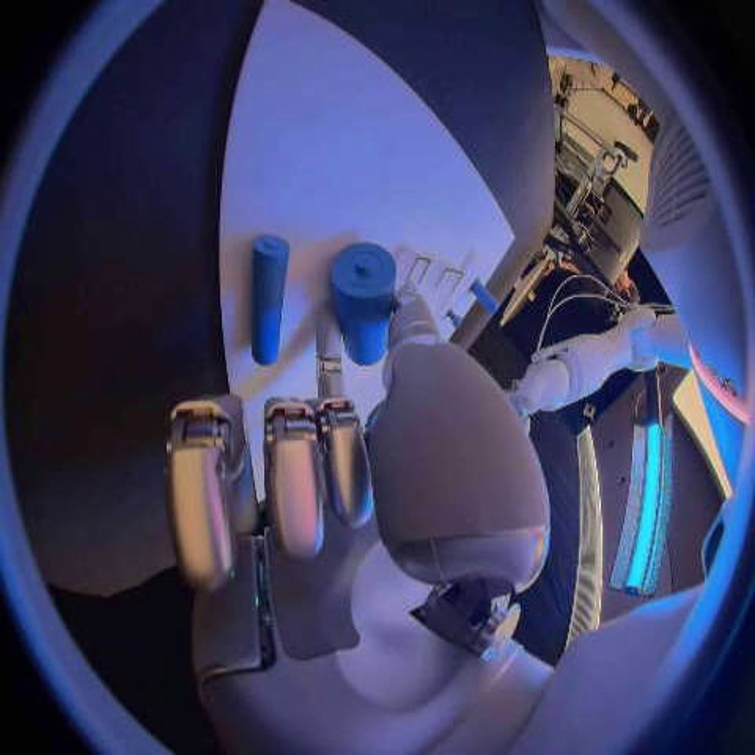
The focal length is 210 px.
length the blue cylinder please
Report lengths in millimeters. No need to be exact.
49 mm.
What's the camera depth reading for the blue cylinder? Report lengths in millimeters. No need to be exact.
76 mm.
